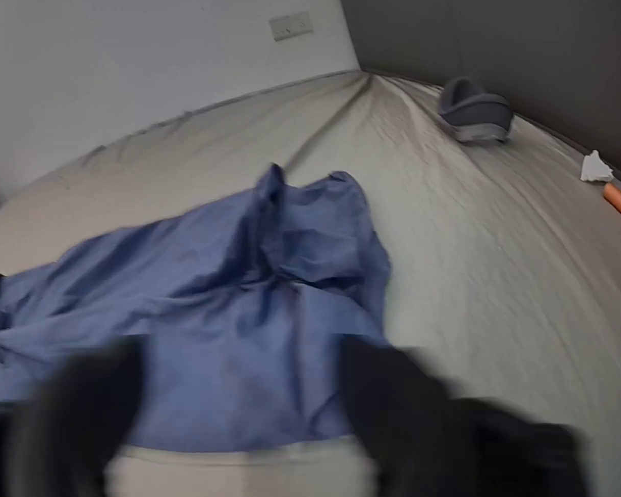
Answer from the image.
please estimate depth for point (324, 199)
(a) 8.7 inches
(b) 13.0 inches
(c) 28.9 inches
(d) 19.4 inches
(b) 13.0 inches

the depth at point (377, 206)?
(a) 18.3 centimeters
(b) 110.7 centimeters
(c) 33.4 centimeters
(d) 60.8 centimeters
(c) 33.4 centimeters

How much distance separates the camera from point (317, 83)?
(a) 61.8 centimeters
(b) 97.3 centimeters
(b) 97.3 centimeters

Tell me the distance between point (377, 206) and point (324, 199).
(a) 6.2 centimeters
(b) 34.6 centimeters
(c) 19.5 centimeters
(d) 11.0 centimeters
(a) 6.2 centimeters

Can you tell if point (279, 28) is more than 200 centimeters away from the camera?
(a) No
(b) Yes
(a) No

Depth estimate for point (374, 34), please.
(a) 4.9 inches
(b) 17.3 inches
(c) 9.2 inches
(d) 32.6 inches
(d) 32.6 inches

